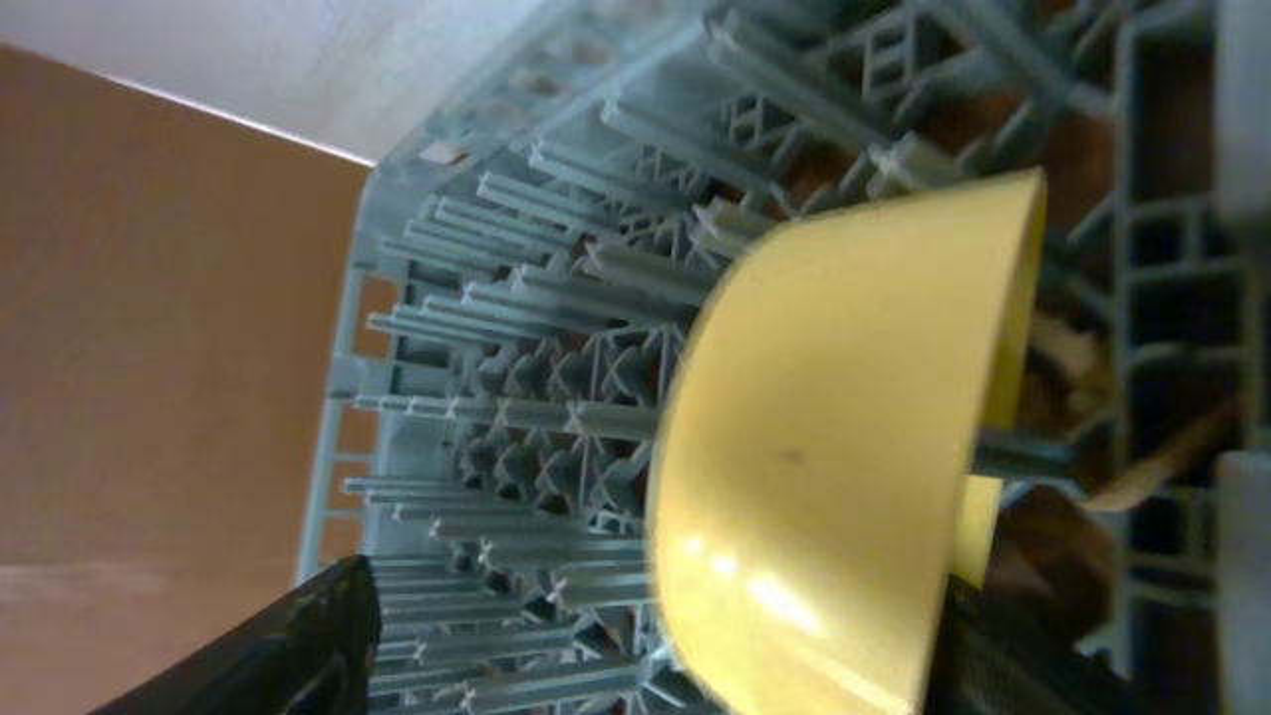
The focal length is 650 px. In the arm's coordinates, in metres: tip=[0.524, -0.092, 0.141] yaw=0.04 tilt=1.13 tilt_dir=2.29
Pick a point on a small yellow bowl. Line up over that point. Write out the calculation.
Small yellow bowl: pixel (835, 437)
Where the gripper would land: (698, 587)
Error right in the picture ≈ 0.030 m
Error up in the picture ≈ 0.020 m
Picture right, in the arm's axes = (cos(yaw), sin(yaw)) = (cos(0.04), sin(0.04)) = (0.999, 0.040)
Picture up, in the arm's axes = (-sin(yaw), cos(yaw)) = (-0.040, 0.999)
Move = error right * picture right + error up * picture up = 0.030 * (0.999, 0.040) + 0.020 * (-0.040, 0.999) = (0.029, 0.021) m
Goal = tip + move = (0.524, -0.092) + (0.029, 0.021) = (0.553, -0.071) m
Length of the move = sqrt(0.029^2 + 0.021^2) = 0.036 m
Lined up before moving (within 0.02 m)? 0.036 >= 0.02, so no
